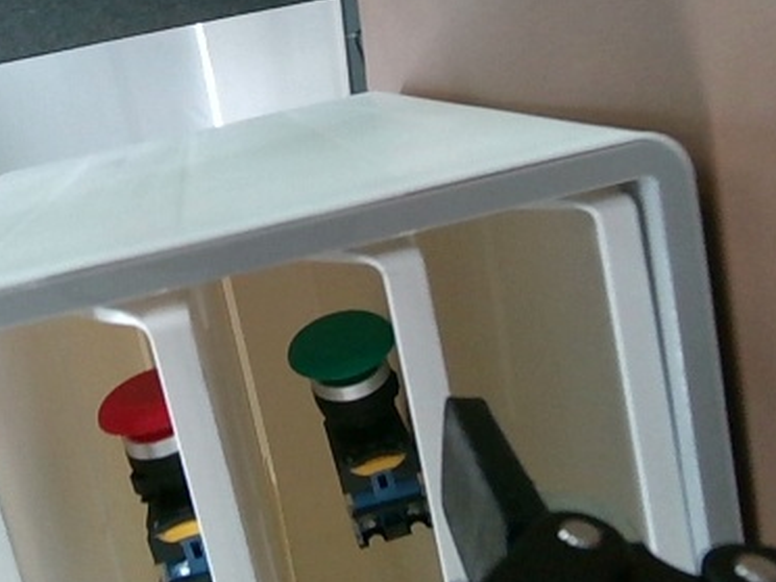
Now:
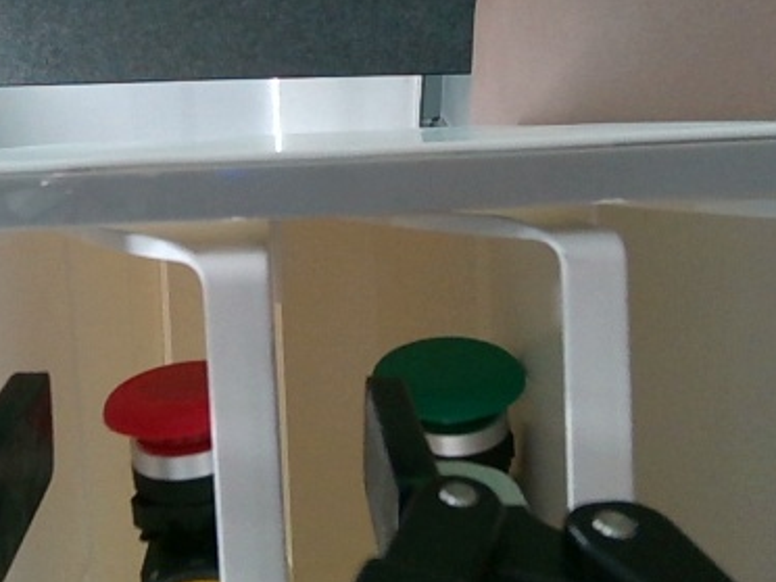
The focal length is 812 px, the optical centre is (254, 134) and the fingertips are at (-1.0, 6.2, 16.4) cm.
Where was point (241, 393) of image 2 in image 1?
[187, 399]
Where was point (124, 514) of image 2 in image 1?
[127, 486]
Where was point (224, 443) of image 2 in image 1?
[182, 433]
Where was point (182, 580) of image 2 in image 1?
[175, 523]
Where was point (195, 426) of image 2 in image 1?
[163, 420]
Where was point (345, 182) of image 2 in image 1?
[230, 255]
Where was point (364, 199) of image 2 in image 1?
[244, 263]
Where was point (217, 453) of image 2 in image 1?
[179, 440]
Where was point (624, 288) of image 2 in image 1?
[427, 284]
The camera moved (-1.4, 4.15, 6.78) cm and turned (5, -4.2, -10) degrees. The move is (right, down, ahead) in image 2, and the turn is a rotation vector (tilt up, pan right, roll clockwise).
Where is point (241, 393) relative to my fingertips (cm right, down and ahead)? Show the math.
Match in image 1: (187, 399)
Lens distortion: small
Without the rotation = (187, 399) rotated by (-5, 4.2, 10) degrees = (193, 467)
Shift in y = 467 − 393 = 74 px
Pixels from centre = 467 − 134 = 333 px
Depth = (focal length × move down − pixels from centre × move ahead) ÷ shift = (812 × 4.15 − 333 × 6.78) ÷ 74 = (3369.8 − 2257.74) ÷ 74 = 1112.06 ÷ 74 = 15.0 cm
Right of the camera = (x − centre x) × depth ÷ focal length = (241 − 254) × 15.0 ÷ 812 = -0.2 cm
Down from the camera = (y − centre y) × depth ÷ focal length = (393 − 134) × 15.0 ÷ 812 = 4.8 cm
From the fingertips = (right, down, depth) − fingertips = (-0.2, 4.8, 15.0) − (-1.0, 6.2, 16.4) = (0.8, -1.4, -1.4) cm
Between the fingers? maybe
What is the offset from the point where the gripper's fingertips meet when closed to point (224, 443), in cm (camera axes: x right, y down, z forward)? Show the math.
Match in image 1: (182, 433)
Lens distortion: small
Without the rotation = (182, 433) rotated by (-5, 4.2, 10) degrees = (181, 501)
Shift in y = 501 − 443 = 58 px
Pixels from centre = 501 − 134 = 367 px
Depth = (focal length × move down − pixels from centre × move ahead) ÷ shift = (812 × 4.15 − 367 × 6.78) ÷ 58 = (3369.8 − 2488.26) ÷ 58 = 881.54 ÷ 58 = 15.2 cm
Right of the camera = (x − centre x) × depth ÷ focal length = (224 − 254) × 15.2 ÷ 812 = -0.6 cm
Down from the camera = (y − centre y) × depth ÷ focal length = (443 − 134) × 15.2 ÷ 812 = 5.8 cm
From the fingertips = (right, down, depth) − fingertips = (-0.6, 5.8, 15.2) − (-1.0, 6.2, 16.4) = (0.4, -0.4, -1.2) cm
Between the fingers? yes
